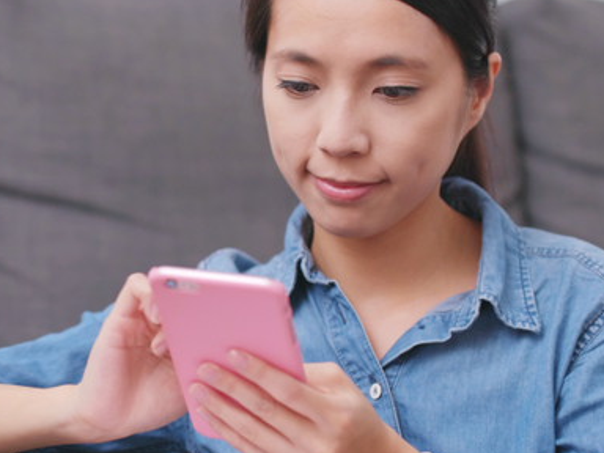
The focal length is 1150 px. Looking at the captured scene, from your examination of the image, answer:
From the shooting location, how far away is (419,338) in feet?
3.39

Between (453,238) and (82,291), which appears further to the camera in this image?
(82,291)

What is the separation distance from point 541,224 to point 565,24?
1.11 feet

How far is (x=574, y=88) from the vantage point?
6.34 feet

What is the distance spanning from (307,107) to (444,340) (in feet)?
0.78

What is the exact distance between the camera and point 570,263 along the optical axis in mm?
1058

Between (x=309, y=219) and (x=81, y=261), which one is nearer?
(x=309, y=219)

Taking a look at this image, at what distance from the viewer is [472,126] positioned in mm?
1131

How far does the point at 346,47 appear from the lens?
0.97 meters

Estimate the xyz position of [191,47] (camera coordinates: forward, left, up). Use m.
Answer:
(1.67, 0.16, 0.26)

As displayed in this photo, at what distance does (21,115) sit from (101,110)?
0.37 feet

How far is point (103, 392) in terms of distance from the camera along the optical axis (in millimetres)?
882

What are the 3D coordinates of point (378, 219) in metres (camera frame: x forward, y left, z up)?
(1.02, -0.07, 0.01)

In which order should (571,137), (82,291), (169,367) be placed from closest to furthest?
(169,367) < (82,291) < (571,137)

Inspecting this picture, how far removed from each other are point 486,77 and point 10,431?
0.53m

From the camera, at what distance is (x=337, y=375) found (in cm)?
80

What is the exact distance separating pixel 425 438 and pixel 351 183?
0.77 feet

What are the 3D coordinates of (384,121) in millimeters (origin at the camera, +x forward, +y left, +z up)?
(975, -67, 87)

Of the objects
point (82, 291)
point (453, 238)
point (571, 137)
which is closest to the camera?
point (453, 238)

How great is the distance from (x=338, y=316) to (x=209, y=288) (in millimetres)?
388

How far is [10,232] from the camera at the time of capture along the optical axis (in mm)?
1536

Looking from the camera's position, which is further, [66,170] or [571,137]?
[571,137]

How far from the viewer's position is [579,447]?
96 cm
